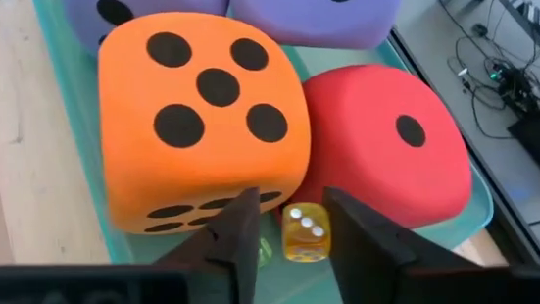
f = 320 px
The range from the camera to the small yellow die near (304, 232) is 102 mm.
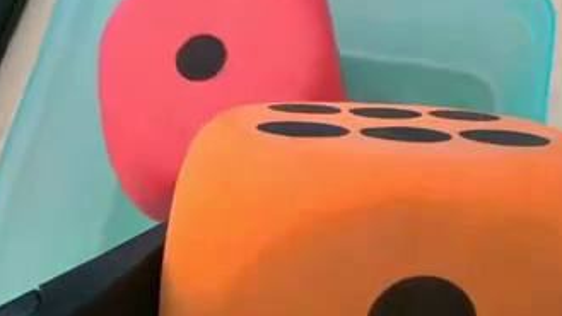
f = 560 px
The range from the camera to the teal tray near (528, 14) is 245 mm.
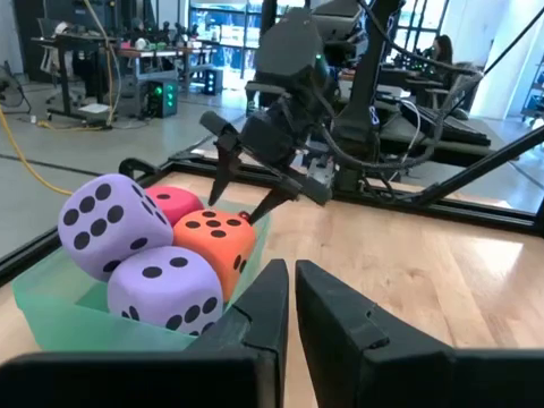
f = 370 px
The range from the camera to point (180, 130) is 4151 mm.
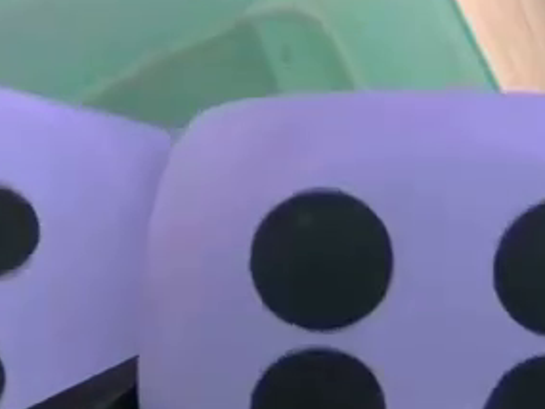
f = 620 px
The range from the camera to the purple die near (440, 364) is 71 mm.
